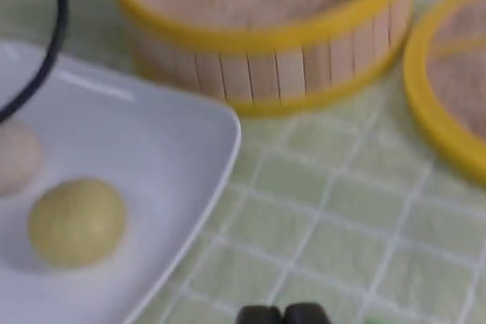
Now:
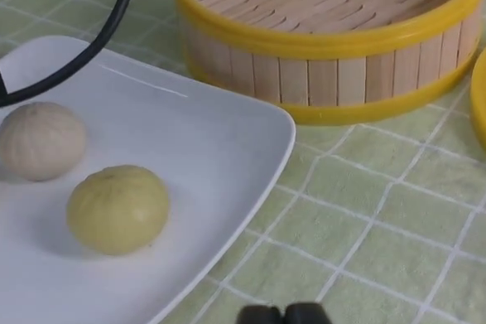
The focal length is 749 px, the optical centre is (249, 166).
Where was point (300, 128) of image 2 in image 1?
[245, 123]
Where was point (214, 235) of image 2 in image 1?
[169, 240]
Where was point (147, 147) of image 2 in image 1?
[98, 152]
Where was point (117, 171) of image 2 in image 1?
[73, 185]
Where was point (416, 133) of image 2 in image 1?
[354, 121]
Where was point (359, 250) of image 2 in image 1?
[306, 244]
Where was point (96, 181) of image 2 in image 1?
[50, 202]
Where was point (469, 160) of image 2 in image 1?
[405, 144]
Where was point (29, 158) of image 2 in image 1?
out of view
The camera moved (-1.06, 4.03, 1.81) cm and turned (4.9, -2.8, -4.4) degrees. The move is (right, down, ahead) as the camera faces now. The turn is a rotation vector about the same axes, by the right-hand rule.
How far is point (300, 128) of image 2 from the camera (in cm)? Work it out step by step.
In image 1: (245, 123)
Lens distortion: small
Corrected for the turn = (245, 123) rotated by (-4.9, 2.8, 4.4) degrees = (282, 188)
Shift in y = 188 - 128 = 60 px
Pixels from centre = 188 - 166 = 22 px
Depth = (focal length * move down - pixels from centre * move ahead) / shift = (749 * 4.03 - 22 * 1.81) / 60 = (3018.47 - 39.82) / 60 = 2978.65 / 60 = 49.6 cm
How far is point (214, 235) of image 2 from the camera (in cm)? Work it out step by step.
In image 1: (169, 240)
Lens distortion: small
Corrected for the turn = (169, 240) rotated by (-4.9, 2.8, 4.4) degrees = (197, 300)
Shift in y = 300 - 235 = 65 px
Pixels from centre = 300 - 166 = 134 px
Depth = (focal length * move down - pixels from centre * move ahead) / shift = (749 * 4.03 - 134 * 1.81) / 65 = (3018.47 - 242.54) / 65 = 2775.93 / 65 = 42.7 cm
